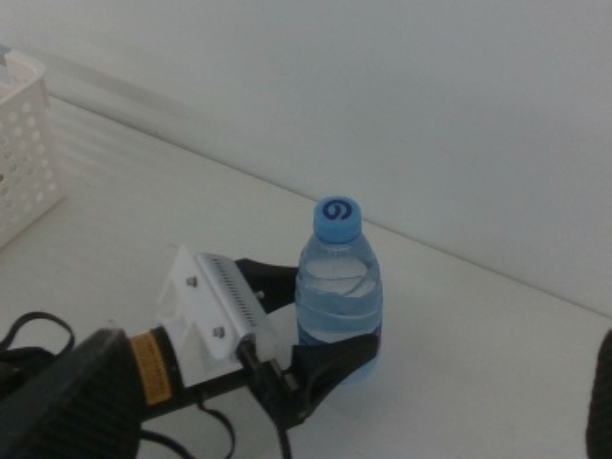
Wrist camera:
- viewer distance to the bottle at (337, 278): 0.49 metres
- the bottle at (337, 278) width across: 0.05 metres
